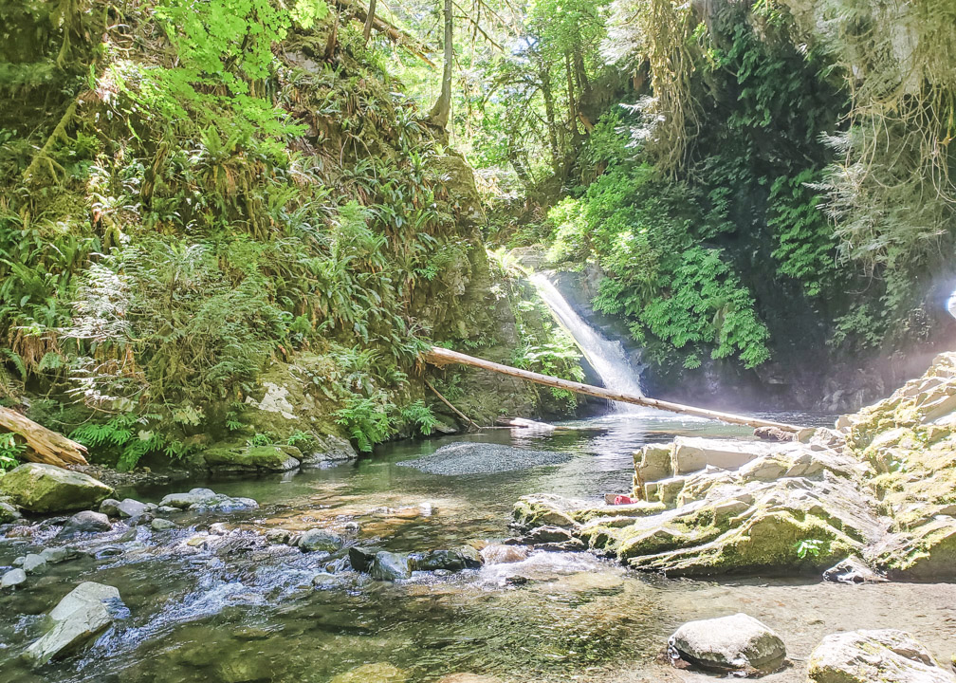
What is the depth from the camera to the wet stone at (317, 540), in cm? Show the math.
Opposite edges: (298, 542), (343, 542)
True size across the line of sight: about 29.0 cm
Apparent size = 343 - 298 = 45 px
Focal length: about 540 px
Distance = focal length * true size / apparent size = 540 * 29.0 / 45 = 348.0 cm
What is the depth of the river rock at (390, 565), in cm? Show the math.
Opposite edges: (369, 570), (410, 570)
True size across the line of sight: about 22.4 cm
Apparent size = 410 - 369 = 41 px
Distance = focal length * true size / apparent size = 540 * 22.4 / 41 = 295.0 cm
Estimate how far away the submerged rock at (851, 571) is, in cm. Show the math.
Opposite edges: (823, 578), (887, 578)
True size across the line of sight: about 31.1 cm
Apparent size = 887 - 823 = 64 px
Distance = focal length * true size / apparent size = 540 * 31.1 / 64 = 262.4 cm
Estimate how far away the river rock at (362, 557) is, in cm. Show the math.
Opposite edges: (348, 550), (379, 550)
True size across the line of sight: about 17.7 cm
Apparent size = 379 - 348 = 31 px
Distance = focal length * true size / apparent size = 540 * 17.7 / 31 = 308.3 cm
